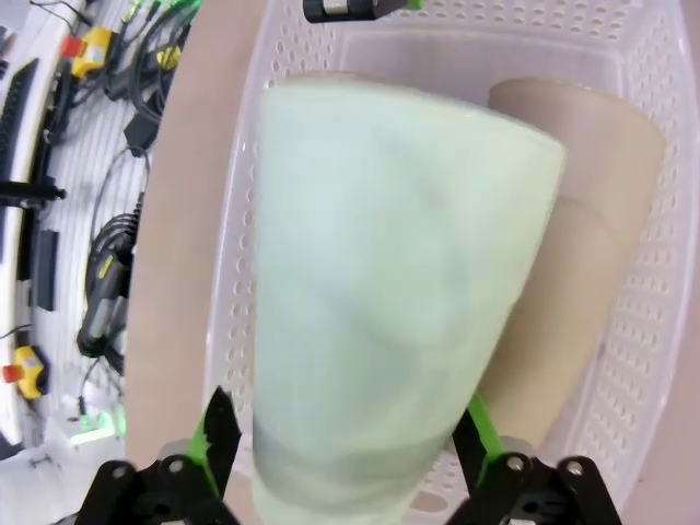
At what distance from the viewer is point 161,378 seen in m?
0.301

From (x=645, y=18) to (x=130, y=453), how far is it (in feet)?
1.710

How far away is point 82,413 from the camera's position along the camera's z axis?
1.608 ft

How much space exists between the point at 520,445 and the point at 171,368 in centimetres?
28.1

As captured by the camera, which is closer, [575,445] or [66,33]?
[575,445]

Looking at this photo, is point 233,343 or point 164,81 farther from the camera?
point 164,81

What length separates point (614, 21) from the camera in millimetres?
153

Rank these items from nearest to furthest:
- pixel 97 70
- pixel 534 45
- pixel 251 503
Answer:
1. pixel 534 45
2. pixel 251 503
3. pixel 97 70

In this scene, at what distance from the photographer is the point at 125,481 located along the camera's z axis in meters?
0.077

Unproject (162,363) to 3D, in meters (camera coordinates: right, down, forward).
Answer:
(-0.158, 0.072, 0.299)

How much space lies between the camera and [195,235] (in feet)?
0.934

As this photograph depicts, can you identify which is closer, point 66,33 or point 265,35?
point 265,35

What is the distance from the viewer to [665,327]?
0.120 metres

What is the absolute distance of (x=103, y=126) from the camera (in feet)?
1.779

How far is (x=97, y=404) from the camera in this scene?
51.9 centimetres

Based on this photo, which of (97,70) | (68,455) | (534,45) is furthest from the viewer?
(97,70)

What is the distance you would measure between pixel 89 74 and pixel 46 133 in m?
0.175

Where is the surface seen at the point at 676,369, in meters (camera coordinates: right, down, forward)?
(0.189, 0.054, 0.171)

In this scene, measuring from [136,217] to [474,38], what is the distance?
0.439m

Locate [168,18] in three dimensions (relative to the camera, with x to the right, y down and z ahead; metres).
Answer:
(-0.267, -0.377, 0.448)

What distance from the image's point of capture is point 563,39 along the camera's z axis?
7.45 inches

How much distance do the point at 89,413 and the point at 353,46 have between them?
61.1cm

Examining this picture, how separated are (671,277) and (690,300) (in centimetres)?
8.2
